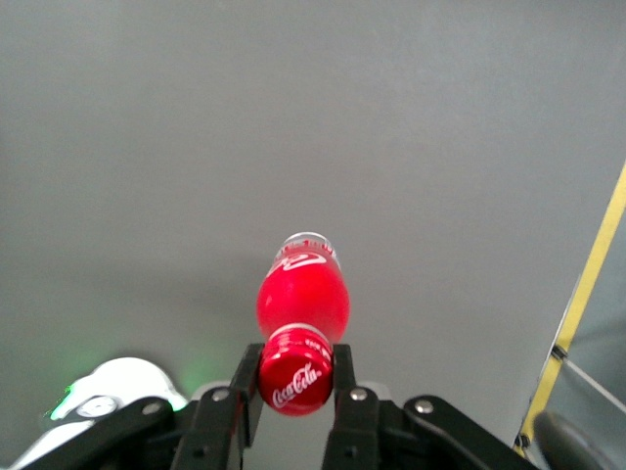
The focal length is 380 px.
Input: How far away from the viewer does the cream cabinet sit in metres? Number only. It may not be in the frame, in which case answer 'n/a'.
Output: n/a
Input: Camera-to-pixel (518, 338) range in metres? Number only.
Output: 0.602
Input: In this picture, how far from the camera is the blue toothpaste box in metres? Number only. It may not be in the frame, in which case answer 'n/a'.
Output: n/a
